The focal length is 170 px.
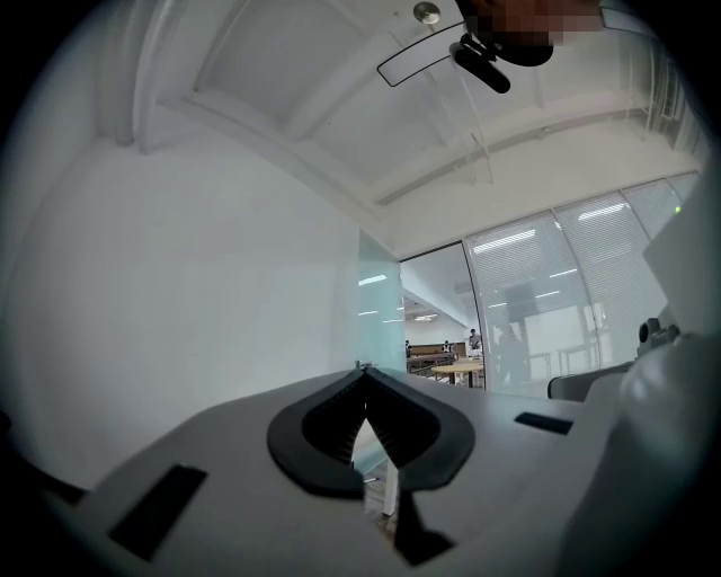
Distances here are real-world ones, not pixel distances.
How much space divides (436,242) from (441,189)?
0.91 meters

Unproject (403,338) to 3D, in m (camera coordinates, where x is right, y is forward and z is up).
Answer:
(0.515, 2.002, -0.627)

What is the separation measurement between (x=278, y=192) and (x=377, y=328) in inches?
59.30

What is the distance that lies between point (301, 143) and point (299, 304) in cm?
191.6

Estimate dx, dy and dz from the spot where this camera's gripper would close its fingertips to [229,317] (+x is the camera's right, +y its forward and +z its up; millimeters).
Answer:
(-736, 682, -110)

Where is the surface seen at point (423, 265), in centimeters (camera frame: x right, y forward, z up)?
(142.9, 382.3, 51.7)

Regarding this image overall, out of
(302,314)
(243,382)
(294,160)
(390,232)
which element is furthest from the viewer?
(390,232)

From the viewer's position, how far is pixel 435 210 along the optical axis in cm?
218.9

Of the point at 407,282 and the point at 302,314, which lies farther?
the point at 407,282

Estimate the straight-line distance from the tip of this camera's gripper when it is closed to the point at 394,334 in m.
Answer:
1.86

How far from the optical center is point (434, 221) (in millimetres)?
2165

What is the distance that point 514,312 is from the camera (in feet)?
4.32

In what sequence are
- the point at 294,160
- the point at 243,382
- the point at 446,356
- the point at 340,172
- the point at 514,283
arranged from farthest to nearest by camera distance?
the point at 446,356 → the point at 340,172 → the point at 294,160 → the point at 514,283 → the point at 243,382

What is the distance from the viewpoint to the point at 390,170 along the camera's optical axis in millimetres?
2242

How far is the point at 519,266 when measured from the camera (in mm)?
1359

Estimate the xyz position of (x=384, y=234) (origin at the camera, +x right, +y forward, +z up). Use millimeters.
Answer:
(372, 2675, 853)

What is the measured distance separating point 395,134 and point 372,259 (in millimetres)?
1691

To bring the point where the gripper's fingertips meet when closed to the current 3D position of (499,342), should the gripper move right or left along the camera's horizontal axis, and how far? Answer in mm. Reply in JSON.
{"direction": "right", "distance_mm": 1318}

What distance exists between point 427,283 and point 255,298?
12.065 ft

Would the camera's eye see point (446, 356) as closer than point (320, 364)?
No

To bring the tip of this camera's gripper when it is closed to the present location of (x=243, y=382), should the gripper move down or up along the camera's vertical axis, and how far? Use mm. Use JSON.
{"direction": "down", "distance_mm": 473}

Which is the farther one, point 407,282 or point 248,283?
point 407,282

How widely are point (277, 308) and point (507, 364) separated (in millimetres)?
2017

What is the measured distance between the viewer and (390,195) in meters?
2.56

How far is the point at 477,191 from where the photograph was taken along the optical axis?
1.82 metres

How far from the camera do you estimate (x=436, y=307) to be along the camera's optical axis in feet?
13.30

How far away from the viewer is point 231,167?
0.89 metres
